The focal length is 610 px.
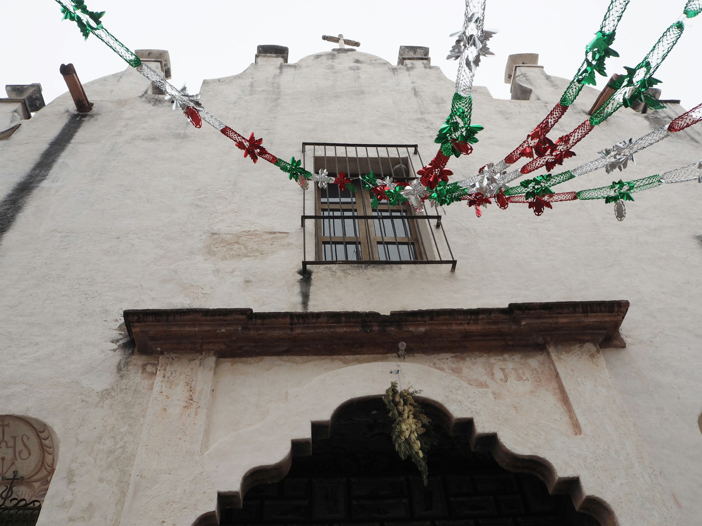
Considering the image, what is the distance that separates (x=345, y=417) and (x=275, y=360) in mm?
659

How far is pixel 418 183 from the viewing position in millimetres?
4965

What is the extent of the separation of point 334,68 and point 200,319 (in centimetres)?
512

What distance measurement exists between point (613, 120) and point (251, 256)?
15.9 feet

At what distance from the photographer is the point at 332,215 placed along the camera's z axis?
5.55 meters

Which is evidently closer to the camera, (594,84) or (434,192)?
(594,84)

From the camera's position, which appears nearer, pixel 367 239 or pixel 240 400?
pixel 240 400

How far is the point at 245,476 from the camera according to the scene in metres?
3.83

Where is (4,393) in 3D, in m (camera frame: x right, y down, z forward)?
(-2.41, 0.91, 4.22)

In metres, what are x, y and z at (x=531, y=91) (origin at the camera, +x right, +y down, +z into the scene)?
(2.43, -2.31, 8.16)

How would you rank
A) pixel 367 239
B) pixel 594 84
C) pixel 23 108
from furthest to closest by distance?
pixel 23 108, pixel 367 239, pixel 594 84

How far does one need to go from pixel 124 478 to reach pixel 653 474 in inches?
132

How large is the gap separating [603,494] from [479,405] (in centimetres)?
93

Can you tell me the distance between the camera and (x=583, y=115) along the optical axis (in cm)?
766

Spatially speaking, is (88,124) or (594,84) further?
(88,124)

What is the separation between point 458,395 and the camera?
4270 mm

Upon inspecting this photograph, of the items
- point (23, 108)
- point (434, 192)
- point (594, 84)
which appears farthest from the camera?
point (23, 108)

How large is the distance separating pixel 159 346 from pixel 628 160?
13.2 ft

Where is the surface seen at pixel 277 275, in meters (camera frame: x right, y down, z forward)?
(-0.62, 0.10, 5.12)

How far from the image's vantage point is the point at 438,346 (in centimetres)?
454

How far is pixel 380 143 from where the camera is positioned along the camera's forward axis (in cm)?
684

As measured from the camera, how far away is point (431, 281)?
16.8 ft

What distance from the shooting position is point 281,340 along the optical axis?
4449 millimetres
